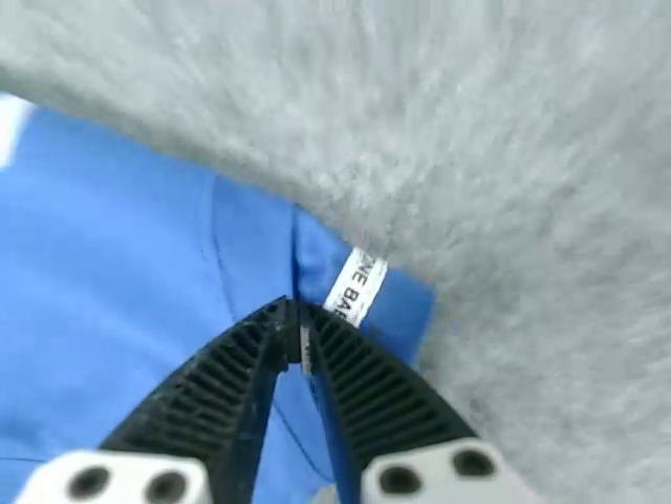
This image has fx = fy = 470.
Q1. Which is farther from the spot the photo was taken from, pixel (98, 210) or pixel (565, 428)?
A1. pixel (565, 428)

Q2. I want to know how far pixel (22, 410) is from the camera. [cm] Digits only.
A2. 15.7

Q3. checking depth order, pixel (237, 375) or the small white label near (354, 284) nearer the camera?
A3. pixel (237, 375)

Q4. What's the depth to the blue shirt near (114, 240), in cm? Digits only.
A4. 13.1

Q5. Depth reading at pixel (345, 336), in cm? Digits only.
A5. 11.5

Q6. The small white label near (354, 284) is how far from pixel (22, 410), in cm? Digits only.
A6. 12.0

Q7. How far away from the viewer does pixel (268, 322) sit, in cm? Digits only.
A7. 11.9

